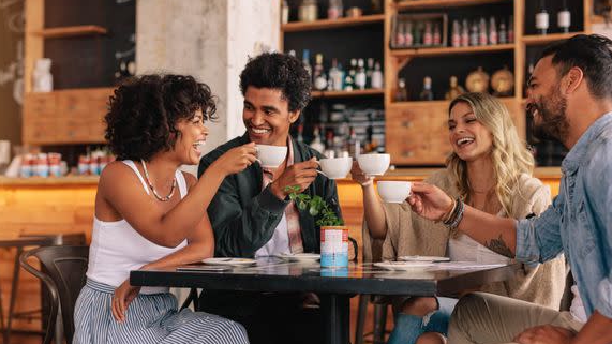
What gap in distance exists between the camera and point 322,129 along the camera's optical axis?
7.08 meters

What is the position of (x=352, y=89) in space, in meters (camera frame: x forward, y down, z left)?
(6.85, -0.68, -0.38)

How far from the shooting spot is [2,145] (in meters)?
6.70

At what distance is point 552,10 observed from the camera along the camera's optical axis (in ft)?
21.5

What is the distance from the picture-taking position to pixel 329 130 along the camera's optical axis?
23.3 feet

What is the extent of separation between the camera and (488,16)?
22.0 feet

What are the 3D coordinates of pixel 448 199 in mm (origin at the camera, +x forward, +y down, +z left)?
(2355, 78, -401)

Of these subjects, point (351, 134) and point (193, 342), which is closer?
point (193, 342)

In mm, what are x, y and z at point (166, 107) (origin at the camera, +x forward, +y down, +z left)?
(2395, -185, 402)

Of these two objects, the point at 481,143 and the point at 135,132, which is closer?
the point at 135,132

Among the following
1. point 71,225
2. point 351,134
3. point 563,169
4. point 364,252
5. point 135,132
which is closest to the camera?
point 563,169

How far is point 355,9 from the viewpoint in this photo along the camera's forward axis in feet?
22.4

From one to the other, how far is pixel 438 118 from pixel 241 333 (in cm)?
462

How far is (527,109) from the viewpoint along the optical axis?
6.78ft

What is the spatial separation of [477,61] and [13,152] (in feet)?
14.2

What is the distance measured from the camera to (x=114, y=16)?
298 inches

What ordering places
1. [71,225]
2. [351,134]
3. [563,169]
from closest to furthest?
[563,169]
[71,225]
[351,134]

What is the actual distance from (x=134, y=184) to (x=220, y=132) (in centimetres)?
234

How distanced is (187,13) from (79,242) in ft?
4.84

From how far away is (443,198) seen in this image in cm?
235

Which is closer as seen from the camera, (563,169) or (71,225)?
(563,169)

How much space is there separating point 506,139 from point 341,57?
4377 millimetres

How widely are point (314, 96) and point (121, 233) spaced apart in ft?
15.9
